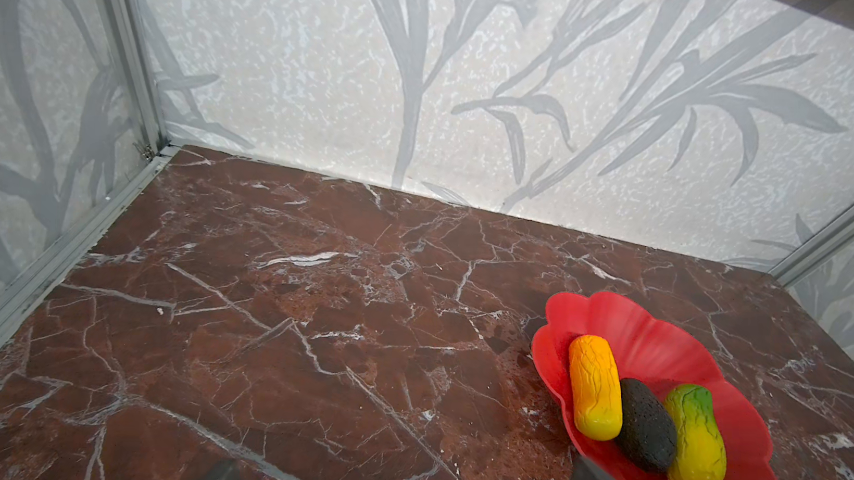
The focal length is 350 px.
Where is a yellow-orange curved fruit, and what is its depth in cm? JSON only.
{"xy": [592, 362], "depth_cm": 38.3}
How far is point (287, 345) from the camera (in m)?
0.35
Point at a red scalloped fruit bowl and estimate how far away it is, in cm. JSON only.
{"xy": [662, 357], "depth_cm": 43.5}
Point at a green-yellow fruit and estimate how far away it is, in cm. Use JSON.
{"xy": [696, 472], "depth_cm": 32.1}
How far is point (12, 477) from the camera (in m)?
0.24
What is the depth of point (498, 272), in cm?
50.7
